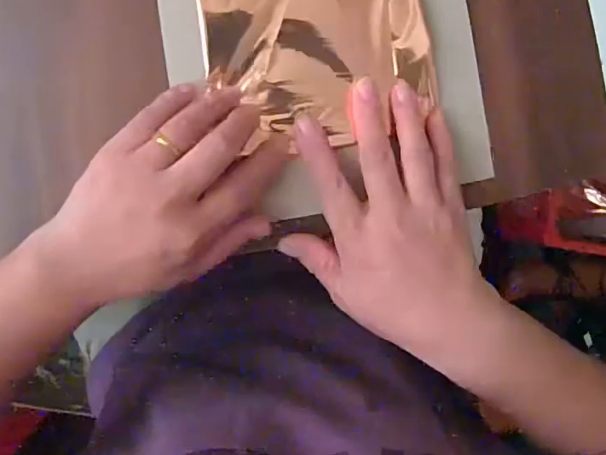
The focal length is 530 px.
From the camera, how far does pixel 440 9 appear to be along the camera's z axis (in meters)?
0.29

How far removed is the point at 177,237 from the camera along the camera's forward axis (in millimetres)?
257

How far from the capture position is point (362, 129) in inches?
11.56

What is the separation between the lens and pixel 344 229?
0.29 metres

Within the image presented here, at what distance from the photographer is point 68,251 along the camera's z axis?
243 millimetres

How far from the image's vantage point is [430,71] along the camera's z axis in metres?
0.31

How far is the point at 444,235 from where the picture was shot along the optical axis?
0.915 ft

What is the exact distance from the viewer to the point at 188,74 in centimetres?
28.9

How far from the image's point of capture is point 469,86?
31.0 centimetres
